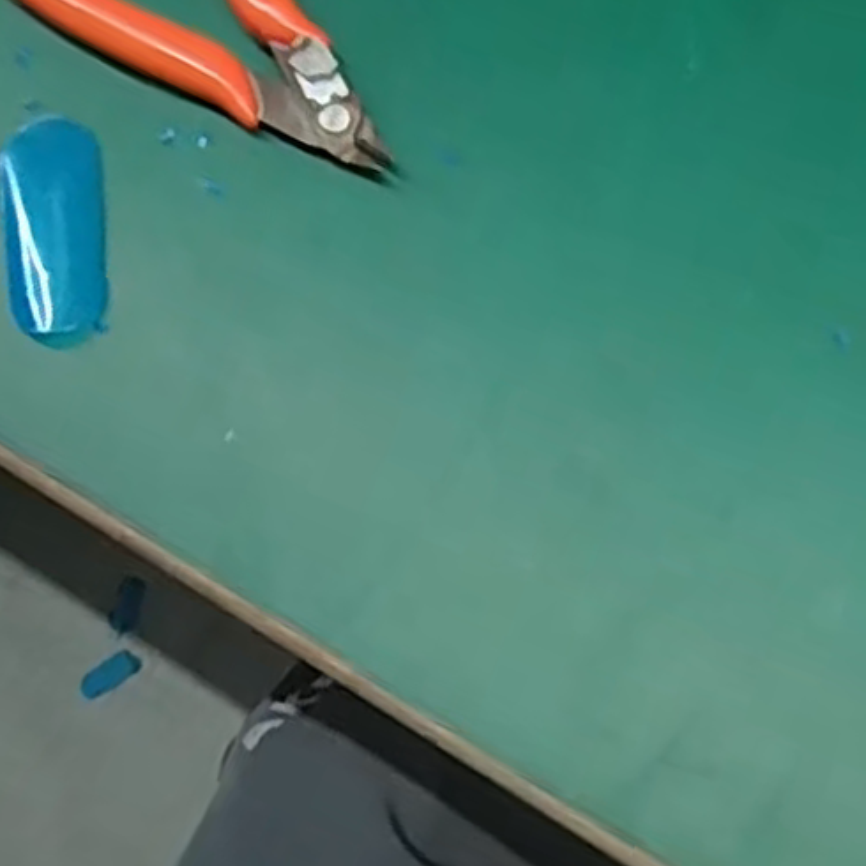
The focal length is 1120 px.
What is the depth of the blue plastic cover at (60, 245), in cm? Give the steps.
Edges: (47, 117), (62, 346)
True size ≈ 5.7 cm
Size in pixels = √((62 - 47)² + (346 - 117)²) = 229 px
Distance = focal length · true size / size in pixels = 1120 · 5.7 / 229 = 27.9 cm
